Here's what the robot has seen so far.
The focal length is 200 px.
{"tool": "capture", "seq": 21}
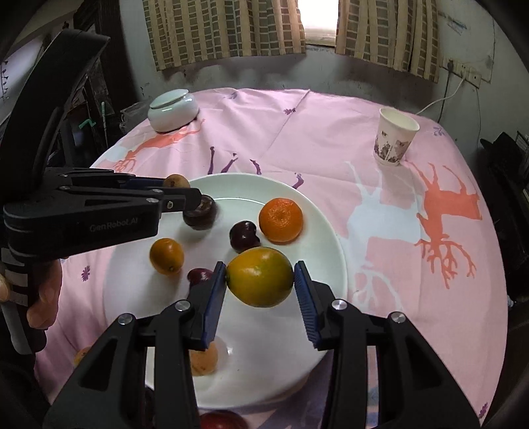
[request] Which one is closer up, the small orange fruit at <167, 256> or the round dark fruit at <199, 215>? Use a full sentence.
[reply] Of the small orange fruit at <167, 256> and the round dark fruit at <199, 215>, the camera is closer to the small orange fruit.
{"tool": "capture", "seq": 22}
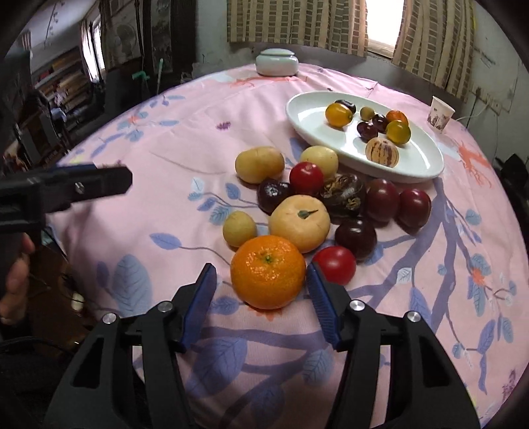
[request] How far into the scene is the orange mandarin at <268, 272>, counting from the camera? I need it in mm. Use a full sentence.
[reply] Measured from the camera, the orange mandarin at <268, 272> is 106 millimeters away.
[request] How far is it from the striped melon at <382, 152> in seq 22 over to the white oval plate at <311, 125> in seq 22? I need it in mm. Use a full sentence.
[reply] In the real scene, the striped melon at <382, 152> in seq 22 and the white oval plate at <311, 125> in seq 22 are separated by 123 millimeters, point to point.
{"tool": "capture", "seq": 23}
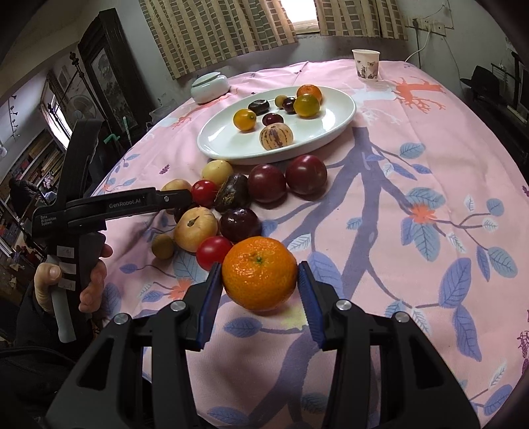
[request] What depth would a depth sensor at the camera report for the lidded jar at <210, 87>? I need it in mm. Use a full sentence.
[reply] The distance from the camera to the lidded jar at <210, 87> is 555 millimeters.
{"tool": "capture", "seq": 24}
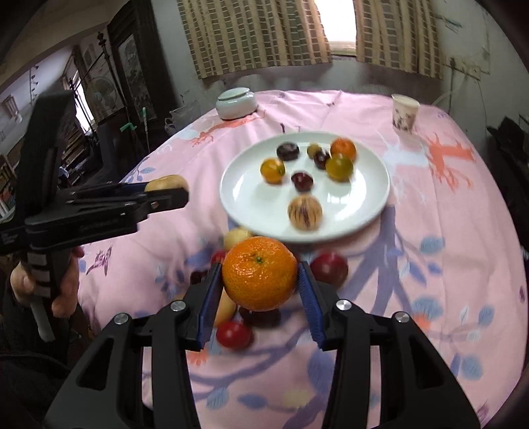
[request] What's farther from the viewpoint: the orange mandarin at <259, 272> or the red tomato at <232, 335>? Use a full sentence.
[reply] Of the orange mandarin at <259, 272> and the red tomato at <232, 335>, the one sitting further away is the red tomato.
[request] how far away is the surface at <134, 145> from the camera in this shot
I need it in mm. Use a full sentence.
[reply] The surface at <134, 145> has a depth from the camera of 1659 millimeters.
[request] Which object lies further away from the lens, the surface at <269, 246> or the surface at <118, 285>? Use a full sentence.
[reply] Of the surface at <269, 246> and the surface at <118, 285>, the more remote from the camera is the surface at <118, 285>.
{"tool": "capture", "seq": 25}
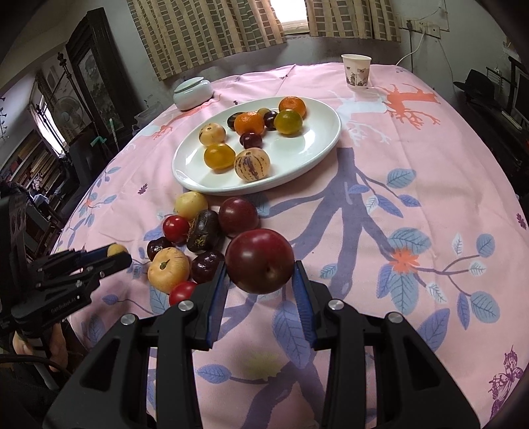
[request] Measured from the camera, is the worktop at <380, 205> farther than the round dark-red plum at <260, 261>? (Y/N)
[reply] Y
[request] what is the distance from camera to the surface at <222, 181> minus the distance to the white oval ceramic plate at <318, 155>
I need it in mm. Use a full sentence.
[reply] Along the optical axis, the surface at <222, 181> is offset behind the white oval ceramic plate at <318, 155> by 61 millimeters.
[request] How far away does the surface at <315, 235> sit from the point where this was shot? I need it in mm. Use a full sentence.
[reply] The surface at <315, 235> appears at a camera distance of 182 millimeters.
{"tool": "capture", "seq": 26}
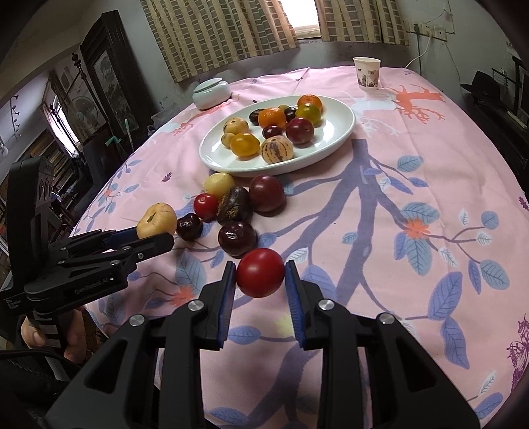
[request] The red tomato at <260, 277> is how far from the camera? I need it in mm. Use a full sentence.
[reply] As far as I can tell, the red tomato at <260, 277> is 111 millimeters from the camera.
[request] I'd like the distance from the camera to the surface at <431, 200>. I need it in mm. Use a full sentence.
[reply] The distance between the lens and the surface at <431, 200> is 158 millimeters.
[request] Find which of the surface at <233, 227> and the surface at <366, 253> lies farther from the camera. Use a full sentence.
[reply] Comparing the surface at <233, 227> with the surface at <366, 253>, the object at greater depth is the surface at <233, 227>.
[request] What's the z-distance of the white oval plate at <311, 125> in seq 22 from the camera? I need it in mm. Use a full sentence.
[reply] Seen from the camera, the white oval plate at <311, 125> in seq 22 lies at a depth of 275 millimeters.
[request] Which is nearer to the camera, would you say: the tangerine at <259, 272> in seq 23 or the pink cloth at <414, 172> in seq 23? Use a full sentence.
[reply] Between the tangerine at <259, 272> in seq 23 and the pink cloth at <414, 172> in seq 23, the one closer to the camera is the tangerine.
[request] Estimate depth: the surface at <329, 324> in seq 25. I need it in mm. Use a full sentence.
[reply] The surface at <329, 324> in seq 25 sits 69 millimeters from the camera.
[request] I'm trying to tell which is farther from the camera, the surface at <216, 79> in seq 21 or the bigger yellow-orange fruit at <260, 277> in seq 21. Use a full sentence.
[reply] Of the surface at <216, 79> in seq 21 and the bigger yellow-orange fruit at <260, 277> in seq 21, the camera is farther from the surface at <216, 79> in seq 21.
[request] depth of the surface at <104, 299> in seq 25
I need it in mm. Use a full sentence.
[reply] The camera sees the surface at <104, 299> in seq 25 at a depth of 185 millimeters.
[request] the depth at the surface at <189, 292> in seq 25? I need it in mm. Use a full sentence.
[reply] The surface at <189, 292> in seq 25 has a depth from the camera of 152 millimeters.
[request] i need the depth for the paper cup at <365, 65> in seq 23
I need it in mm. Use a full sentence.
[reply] The camera sees the paper cup at <365, 65> in seq 23 at a depth of 341 millimeters.
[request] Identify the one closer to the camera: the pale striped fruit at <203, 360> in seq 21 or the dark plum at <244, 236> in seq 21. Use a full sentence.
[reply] Between the pale striped fruit at <203, 360> in seq 21 and the dark plum at <244, 236> in seq 21, the one that comes first in depth is the pale striped fruit.
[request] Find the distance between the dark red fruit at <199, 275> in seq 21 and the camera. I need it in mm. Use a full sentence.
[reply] The range from the camera to the dark red fruit at <199, 275> in seq 21 is 178 millimeters.
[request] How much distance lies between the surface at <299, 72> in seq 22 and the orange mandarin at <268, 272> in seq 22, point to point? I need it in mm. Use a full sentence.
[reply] The surface at <299, 72> in seq 22 and the orange mandarin at <268, 272> in seq 22 are 673 millimeters apart.
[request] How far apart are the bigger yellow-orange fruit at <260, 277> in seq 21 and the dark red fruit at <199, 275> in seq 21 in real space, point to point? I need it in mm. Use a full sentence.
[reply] Going straight from the bigger yellow-orange fruit at <260, 277> in seq 21 to the dark red fruit at <199, 275> in seq 21 covers 95 millimeters.
